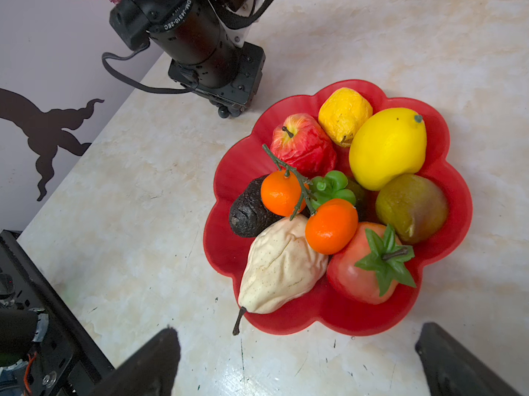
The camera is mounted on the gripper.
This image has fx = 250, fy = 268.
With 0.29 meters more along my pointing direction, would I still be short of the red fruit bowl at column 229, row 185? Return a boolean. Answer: False
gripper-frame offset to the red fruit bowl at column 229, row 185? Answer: Left 8.6 centimeters, down 3.2 centimeters, forward 21.1 centimeters.
